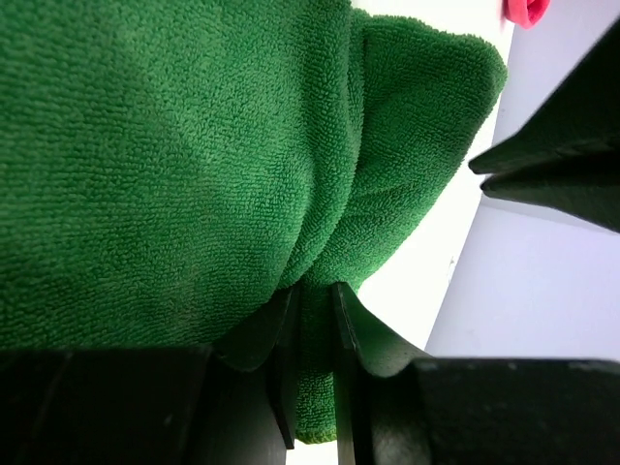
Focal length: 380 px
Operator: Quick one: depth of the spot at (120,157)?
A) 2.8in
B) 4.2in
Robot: A)
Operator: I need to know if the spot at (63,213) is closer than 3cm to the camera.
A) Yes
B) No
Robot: B)
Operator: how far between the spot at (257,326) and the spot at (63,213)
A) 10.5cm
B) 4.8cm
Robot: B)
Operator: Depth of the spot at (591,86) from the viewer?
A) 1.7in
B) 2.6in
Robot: B)
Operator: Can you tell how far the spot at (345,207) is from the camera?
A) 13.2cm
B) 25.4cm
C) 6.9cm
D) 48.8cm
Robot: A)
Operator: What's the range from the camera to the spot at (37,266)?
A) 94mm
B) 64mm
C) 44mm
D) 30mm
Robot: B)
